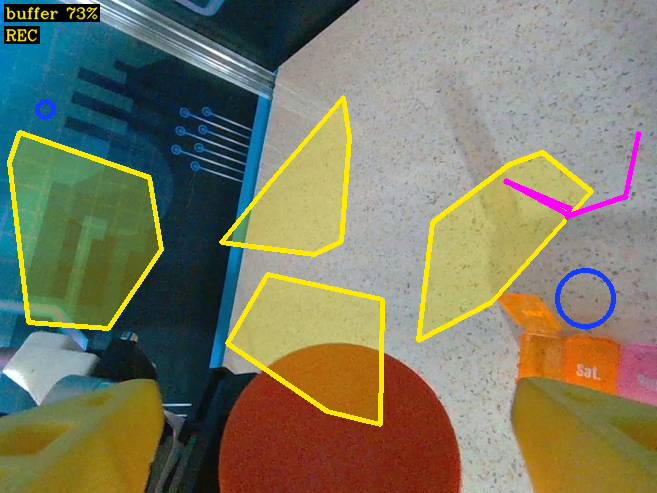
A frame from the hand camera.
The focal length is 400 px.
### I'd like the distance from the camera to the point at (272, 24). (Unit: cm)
Roughly 67.5cm.

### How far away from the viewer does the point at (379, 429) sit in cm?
Roughly 7.9cm.

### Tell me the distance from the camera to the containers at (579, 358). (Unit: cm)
Roughly 22.9cm.

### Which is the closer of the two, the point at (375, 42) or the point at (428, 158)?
The point at (428, 158).

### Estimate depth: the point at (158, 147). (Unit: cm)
Roughly 71.1cm.

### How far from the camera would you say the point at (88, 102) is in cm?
Roughly 64.9cm.

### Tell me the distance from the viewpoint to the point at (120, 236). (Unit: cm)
Roughly 66.7cm.

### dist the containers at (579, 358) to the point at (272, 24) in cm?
Roughly 67.5cm.

